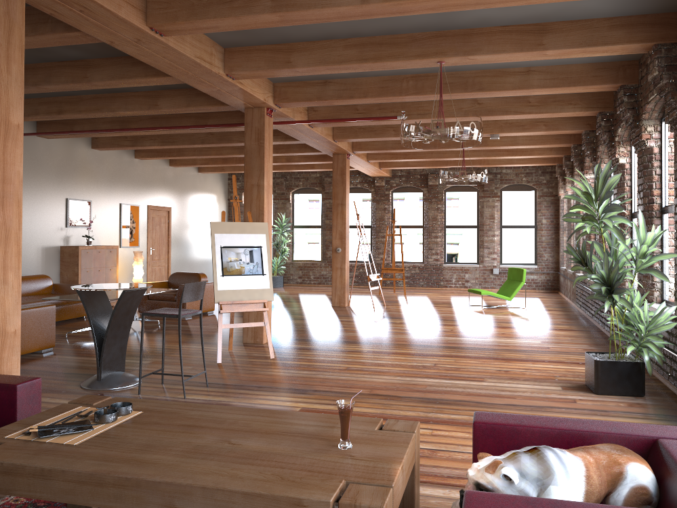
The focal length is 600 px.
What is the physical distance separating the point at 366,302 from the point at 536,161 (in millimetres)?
5185

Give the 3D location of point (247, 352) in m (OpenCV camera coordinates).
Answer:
(-1.09, 1.18, 7.27)

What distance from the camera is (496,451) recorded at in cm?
257

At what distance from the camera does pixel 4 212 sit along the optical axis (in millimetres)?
3666

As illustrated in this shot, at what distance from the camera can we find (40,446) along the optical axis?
2.41 metres

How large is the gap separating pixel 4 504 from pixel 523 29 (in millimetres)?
5373

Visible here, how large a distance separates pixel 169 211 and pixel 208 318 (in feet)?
17.3

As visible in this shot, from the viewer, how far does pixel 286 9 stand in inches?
180

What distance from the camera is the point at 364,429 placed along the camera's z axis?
264 cm

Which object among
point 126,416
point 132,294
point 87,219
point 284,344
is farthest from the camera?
point 87,219

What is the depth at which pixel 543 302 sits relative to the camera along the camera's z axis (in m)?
13.1

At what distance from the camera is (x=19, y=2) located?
3.72 m

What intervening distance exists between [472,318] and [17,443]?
28.8 feet

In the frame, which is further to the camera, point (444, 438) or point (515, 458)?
point (444, 438)

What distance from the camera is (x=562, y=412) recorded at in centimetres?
482

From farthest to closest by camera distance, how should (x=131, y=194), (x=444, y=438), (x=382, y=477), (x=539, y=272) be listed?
1. (x=539, y=272)
2. (x=131, y=194)
3. (x=444, y=438)
4. (x=382, y=477)

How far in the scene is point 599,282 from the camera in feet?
17.3

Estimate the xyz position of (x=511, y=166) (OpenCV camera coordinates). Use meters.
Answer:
(4.14, -2.10, 14.28)

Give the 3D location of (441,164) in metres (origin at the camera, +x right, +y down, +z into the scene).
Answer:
(2.49, -2.15, 14.42)

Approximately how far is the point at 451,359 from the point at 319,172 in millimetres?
10978

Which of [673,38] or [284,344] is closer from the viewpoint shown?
[673,38]

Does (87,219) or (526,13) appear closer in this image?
(526,13)

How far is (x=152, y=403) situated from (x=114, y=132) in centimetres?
801
